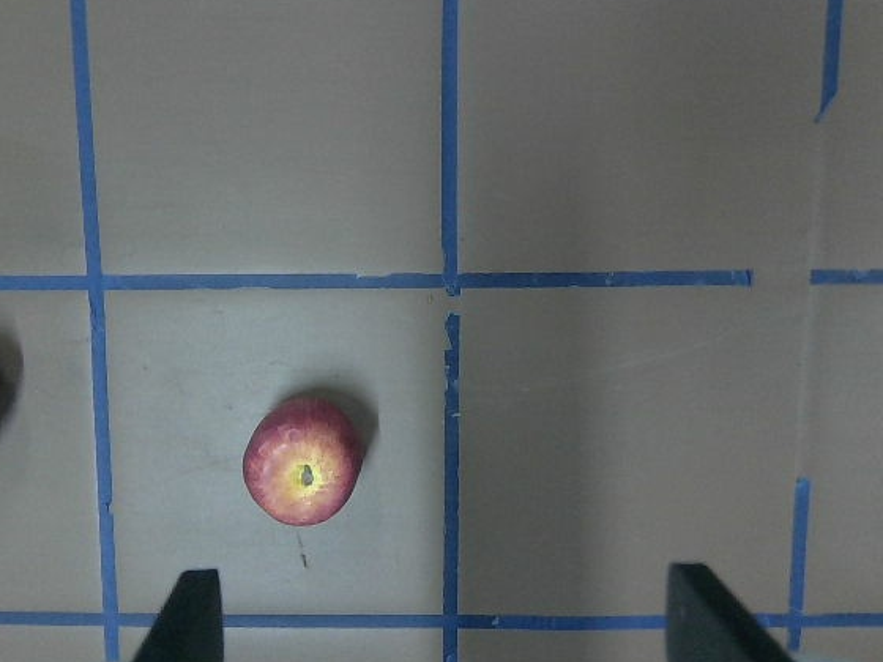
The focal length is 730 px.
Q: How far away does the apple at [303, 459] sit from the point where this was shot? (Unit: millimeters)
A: 437 mm
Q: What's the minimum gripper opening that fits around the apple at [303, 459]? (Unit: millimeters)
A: 74 mm
